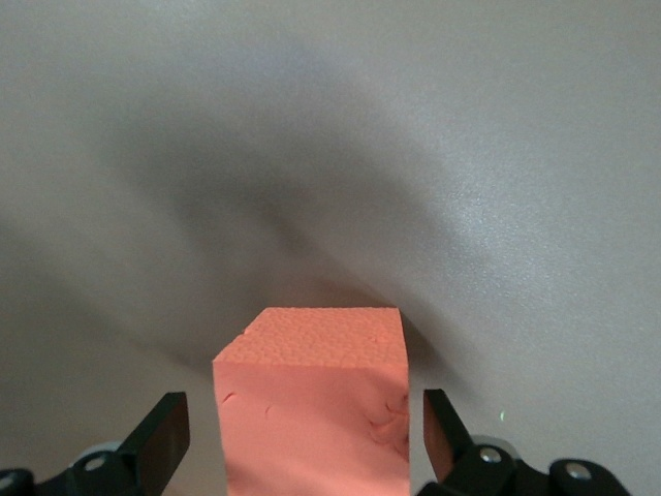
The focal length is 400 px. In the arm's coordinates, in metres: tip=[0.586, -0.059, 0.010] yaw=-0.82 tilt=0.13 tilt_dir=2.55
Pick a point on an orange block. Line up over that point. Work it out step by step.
Orange block: pixel (311, 408)
Where the gripper would land: (306, 395)
Error right in the image ≈ 0.011 m
Error up in the image ≈ 0.023 m, after correcting for the viewing angle (in raw pixels, the point is below the landing spot)
Image right, in the arm's axes = (cos(yaw), sin(yaw)) = (cos(-0.82), sin(-0.82)) = (0.682, -0.731)
Image up, in the arm's axes = (-sin(yaw), cos(yaw)) = (0.731, 0.682)
Move = error right × image right + error up × image up = 0.011 × (0.682, -0.731) + 0.023 × (0.731, 0.682) = (0.024, 0.008) m
Target = tip + move = (0.586, -0.059) + (0.024, 0.008) = (0.610, -0.051) m
Distance to move = √(0.024² + 0.008²) = 0.025 m
Already lined up (within 0.02 m)? 0.025 ≥ 0.02, so no
